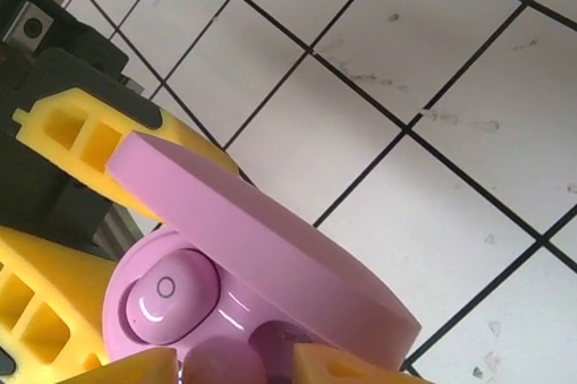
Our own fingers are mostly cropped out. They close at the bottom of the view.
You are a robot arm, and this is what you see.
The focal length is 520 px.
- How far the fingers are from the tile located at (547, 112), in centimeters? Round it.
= 27
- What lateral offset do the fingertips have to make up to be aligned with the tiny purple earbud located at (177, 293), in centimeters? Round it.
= left: 1
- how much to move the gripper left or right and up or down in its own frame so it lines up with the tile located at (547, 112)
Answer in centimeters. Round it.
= right: 17; down: 2
